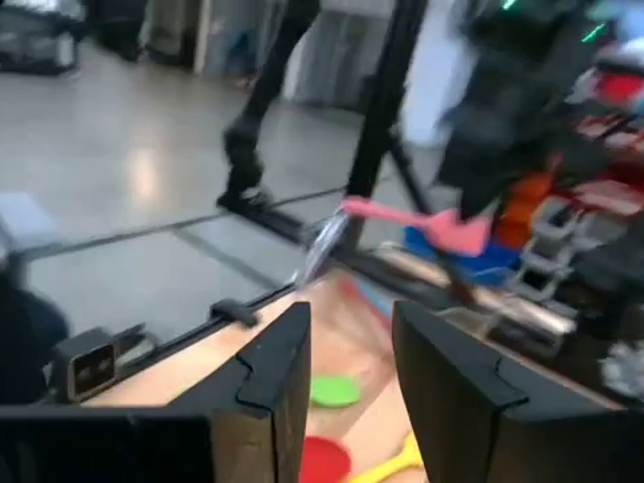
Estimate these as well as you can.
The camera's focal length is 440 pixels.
- Is the gap between the camera and the spot at x=146, y=277 smaller than 50 inches? Reply YES or NO.
= NO.
- Hey, which is nearer the camera, the spot at x=98, y=401 or the spot at x=232, y=260?
= spot at x=98, y=401
- How distant is the spot at x=98, y=401 from the spot at x=483, y=391, in inches? Digits only.
= 15.3
- Depth reading at the spot at x=71, y=305, in inches? Digits only.
= 69.8
- Tell me the distance from the viewpoint to the spot at x=354, y=330. (in inches) Digits only.
= 22.0
- From this vantage point, how far off is the spot at x=78, y=379, in inches? Digits only.
= 13.5
